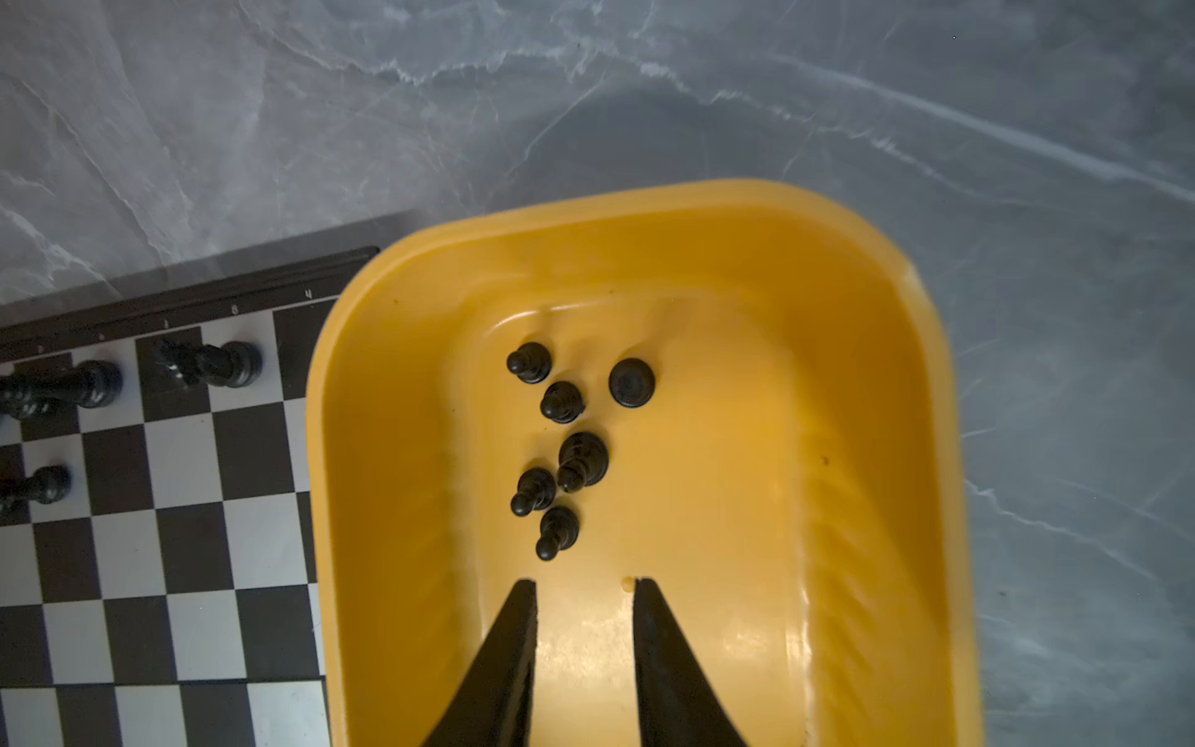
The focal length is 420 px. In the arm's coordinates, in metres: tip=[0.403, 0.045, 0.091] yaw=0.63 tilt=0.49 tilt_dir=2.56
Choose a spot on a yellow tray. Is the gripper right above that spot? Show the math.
Yellow tray: at (778, 493)
Where the gripper would land: (612, 496)
Error right in the picture ≈ 0.063 m
Error up in the picture ≈ 0.003 m
Picture right, in the arm's axes = (cos(yaw), sin(yaw)) = (cos(0.63), sin(0.63)) = (0.808, 0.589)
Picture up, in the arm's axes = (-sin(yaw), cos(yaw)) = (-0.589, 0.808)
Move = error right × picture right + error up × picture up = 0.063 × (0.808, 0.589) + 0.003 × (-0.589, 0.808) = (0.049, 0.040) m
New position = tip + move = (0.403, 0.045) + (0.049, 0.040) = (0.452, 0.085) m
Length of the move = √(0.049² + 0.040²) = 0.063 m
Lined up (within 0.02 m)? 0.063 ≥ 0.02, so no
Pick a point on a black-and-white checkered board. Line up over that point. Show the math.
Black-and-white checkered board: at (164, 647)
Where the gripper would land: (612, 496)
Error right in the picture ≈ -0.196 m
Error up in the picture ≈ -0.068 m
Picture right, in the arm's axes = (cos(yaw), sin(yaw)) = (cos(0.63), sin(0.63)) = (0.808, 0.589)
Picture up, in the arm's axes = (-sin(yaw), cos(yaw)) = (-0.589, 0.808)
Move = error right × picture right + error up × picture up = -0.196 × (0.808, 0.589) + (-0.068) × (-0.589, 0.808) = (-0.118, -0.170) m
New position = tip + move = (0.403, 0.045) + (-0.118, -0.170) = (0.285, -0.125) m
Length of the move = √((-0.118)² + (-0.170)²) = 0.207 m
Lined up before moving (within 0.02 m)? 0.207 ≥ 0.02, so no
